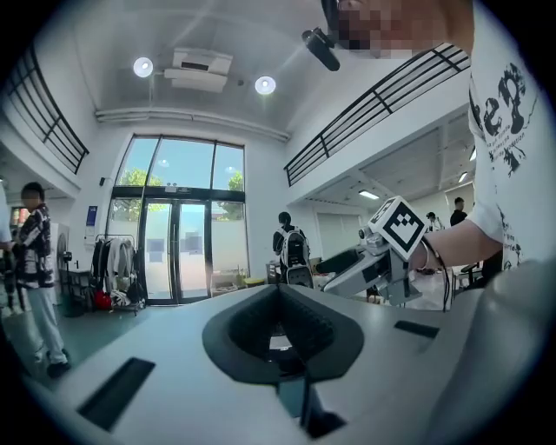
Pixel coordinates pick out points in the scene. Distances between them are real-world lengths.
Input: Work out how far the spot at pixel (283, 169) is from the spot at pixel (274, 138).
Output: Around 4.5 ft.
Input: More than 40 ft between the camera and the spot at pixel (283, 169)?
Output: no
Input: ok so the spot at pixel (184, 140) and the spot at pixel (274, 138), which one is further away from the camera in this shot
Output: The spot at pixel (274, 138) is the farther one.
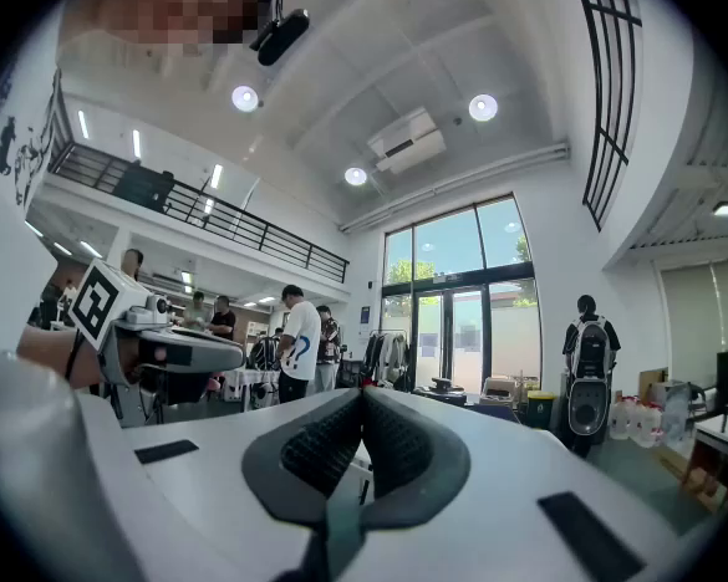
Input: Work out how far the spot at pixel (264, 248) is from the spot at pixel (433, 174).
Output: Around 17.4 ft.
Input: More than 15 ft between the camera and the spot at pixel (385, 272)?
Output: yes
Input: ok so the spot at pixel (264, 248) and the spot at pixel (305, 245), which one is further away from the camera in this shot
Output: The spot at pixel (305, 245) is the farther one.
